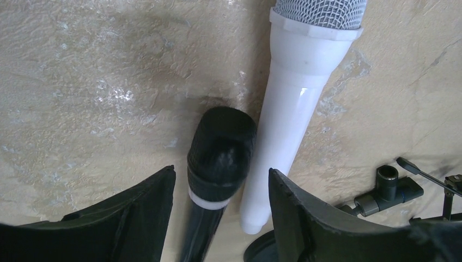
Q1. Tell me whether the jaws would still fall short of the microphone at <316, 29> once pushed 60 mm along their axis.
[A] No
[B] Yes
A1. A

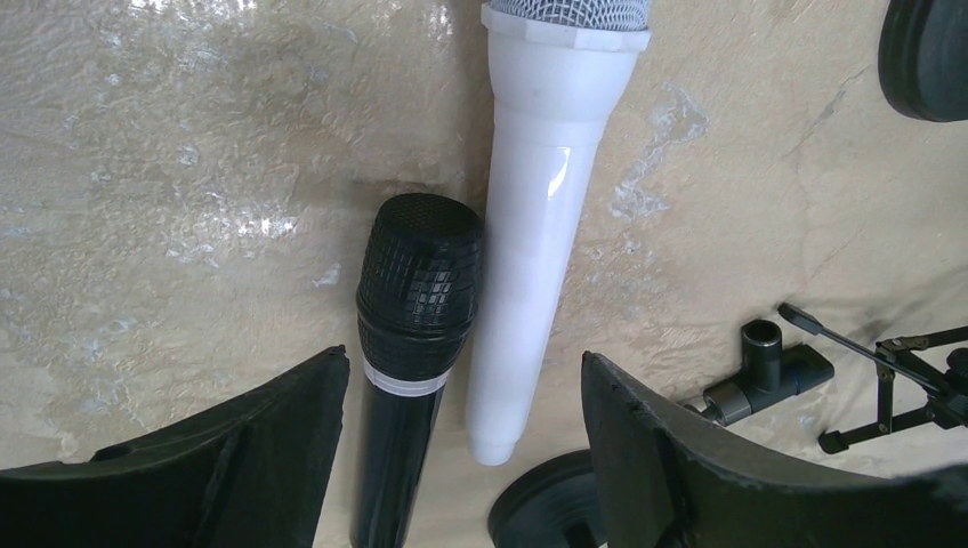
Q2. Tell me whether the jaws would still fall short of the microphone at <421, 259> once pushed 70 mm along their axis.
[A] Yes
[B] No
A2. B

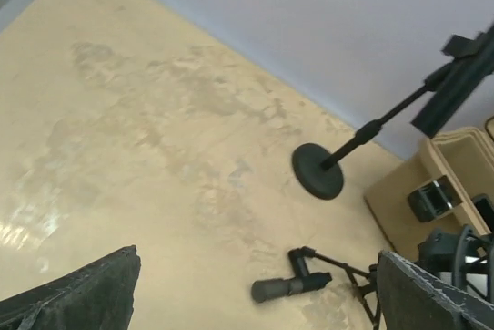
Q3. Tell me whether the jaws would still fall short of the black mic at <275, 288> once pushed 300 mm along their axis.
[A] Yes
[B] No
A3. B

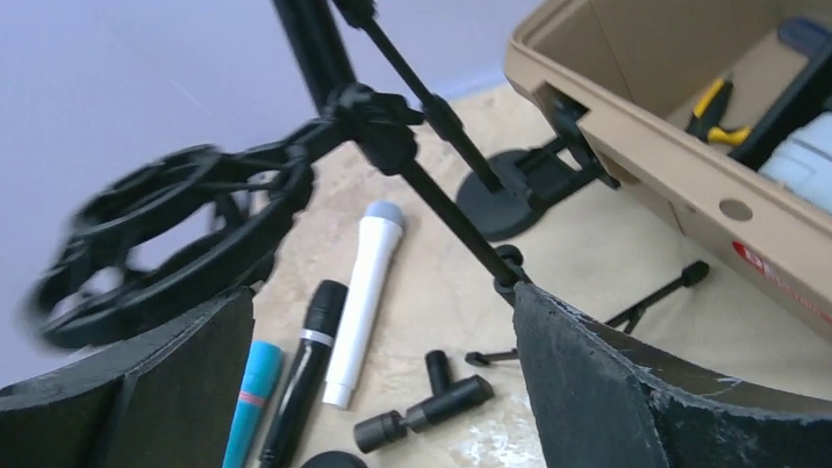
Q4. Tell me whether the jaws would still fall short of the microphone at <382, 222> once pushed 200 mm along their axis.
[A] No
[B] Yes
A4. B

